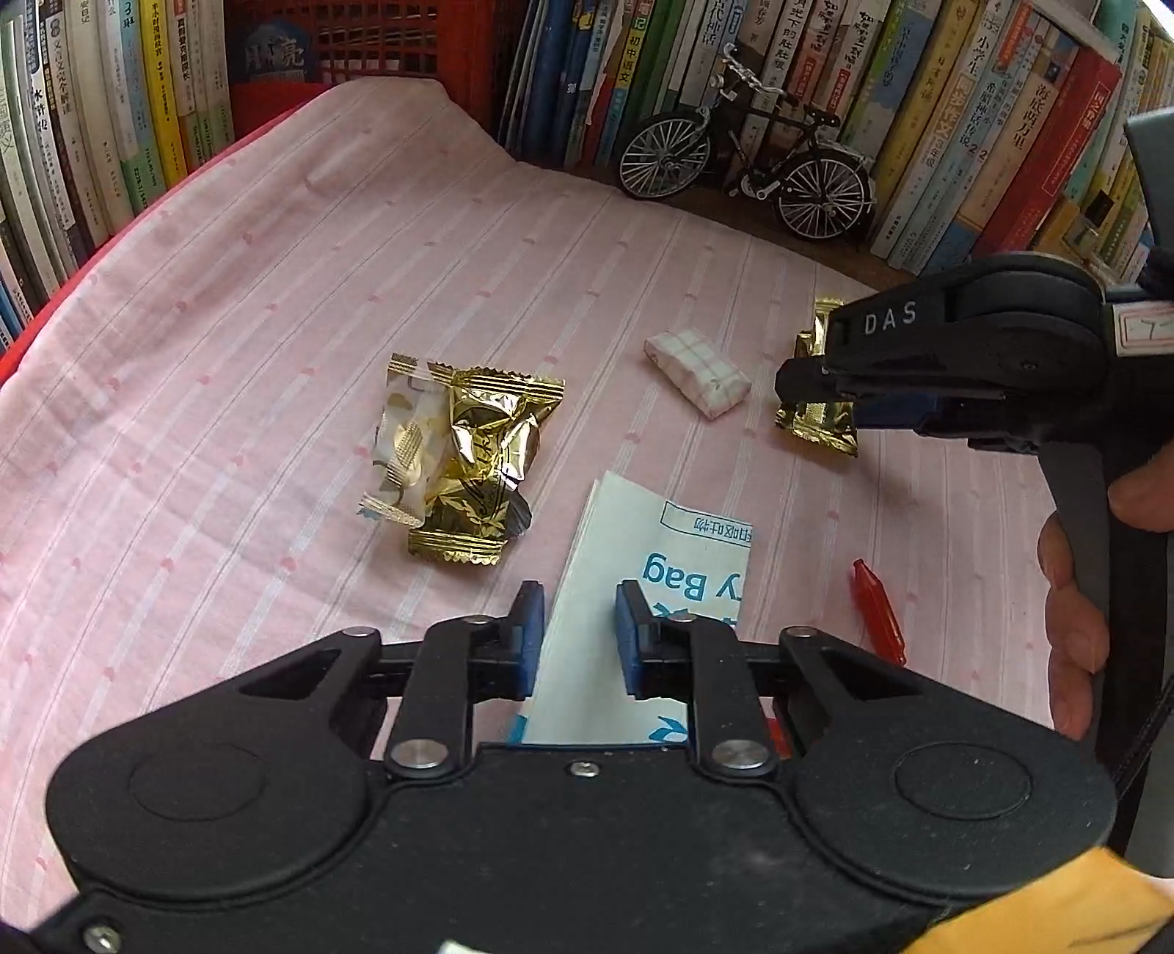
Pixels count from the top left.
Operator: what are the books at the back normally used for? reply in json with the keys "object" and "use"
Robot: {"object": "books", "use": "reading"}
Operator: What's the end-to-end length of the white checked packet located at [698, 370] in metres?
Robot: 0.044m
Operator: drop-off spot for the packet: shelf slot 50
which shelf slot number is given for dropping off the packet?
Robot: the packet should go in shelf slot 50.
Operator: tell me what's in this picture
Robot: a black gripper reaches over a pink striped cloth with a few shiny wrapped packets, a folded paper bag and a small red object on it, with a model bicycle and rows of books behind and a hand holding another black gripper on the right.
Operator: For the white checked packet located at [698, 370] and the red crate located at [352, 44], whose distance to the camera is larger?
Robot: the red crate
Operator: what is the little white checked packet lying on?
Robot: the little white checked packet is lying on the pink striped cloth.
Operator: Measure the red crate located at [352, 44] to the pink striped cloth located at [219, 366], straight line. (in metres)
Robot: 0.247m
